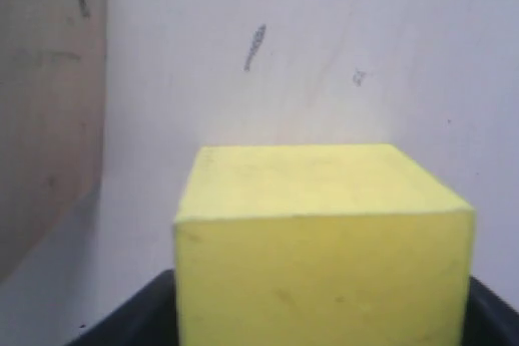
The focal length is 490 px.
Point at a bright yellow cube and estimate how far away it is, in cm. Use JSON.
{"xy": [324, 255], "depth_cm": 9.2}
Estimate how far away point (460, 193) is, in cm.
16.6
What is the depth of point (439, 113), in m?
0.157
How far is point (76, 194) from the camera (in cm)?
12.2
